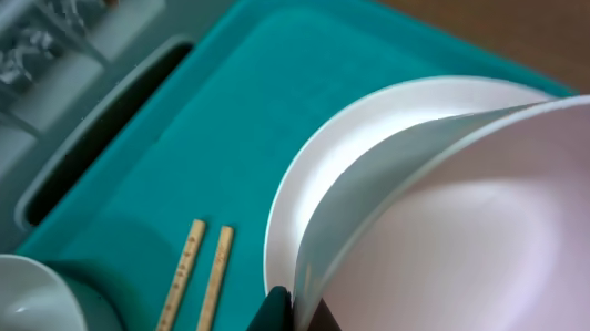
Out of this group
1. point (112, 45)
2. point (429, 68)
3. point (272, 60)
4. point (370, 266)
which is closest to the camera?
point (370, 266)

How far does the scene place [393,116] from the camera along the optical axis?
0.647 ft

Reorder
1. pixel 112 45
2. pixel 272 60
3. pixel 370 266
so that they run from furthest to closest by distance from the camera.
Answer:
pixel 272 60 → pixel 112 45 → pixel 370 266

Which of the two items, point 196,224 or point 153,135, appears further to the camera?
point 153,135

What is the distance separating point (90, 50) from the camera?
0.635ft

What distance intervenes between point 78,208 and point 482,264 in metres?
0.224

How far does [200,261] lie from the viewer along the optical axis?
8.00 inches

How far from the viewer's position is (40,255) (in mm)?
216

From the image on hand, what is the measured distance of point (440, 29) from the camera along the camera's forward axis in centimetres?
23.5

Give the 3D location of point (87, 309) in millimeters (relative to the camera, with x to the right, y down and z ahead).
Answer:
(-97, 68, 165)

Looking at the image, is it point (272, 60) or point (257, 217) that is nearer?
point (257, 217)

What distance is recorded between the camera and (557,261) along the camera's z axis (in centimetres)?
12.3

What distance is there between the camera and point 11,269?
18.6 cm

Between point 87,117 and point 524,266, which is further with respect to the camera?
point 87,117

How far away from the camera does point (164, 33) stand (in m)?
0.219

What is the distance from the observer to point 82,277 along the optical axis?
0.696 feet

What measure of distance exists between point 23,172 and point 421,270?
8.16 inches

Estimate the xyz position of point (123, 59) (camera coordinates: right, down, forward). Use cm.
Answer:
(-9.8, -6.1, 20.7)

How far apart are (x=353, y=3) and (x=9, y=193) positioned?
231 mm

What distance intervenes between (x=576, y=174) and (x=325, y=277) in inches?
3.50

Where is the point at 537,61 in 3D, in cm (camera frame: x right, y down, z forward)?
(14.5, -6.3, 21.7)

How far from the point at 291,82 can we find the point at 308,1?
61 mm

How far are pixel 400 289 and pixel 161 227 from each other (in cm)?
14.8
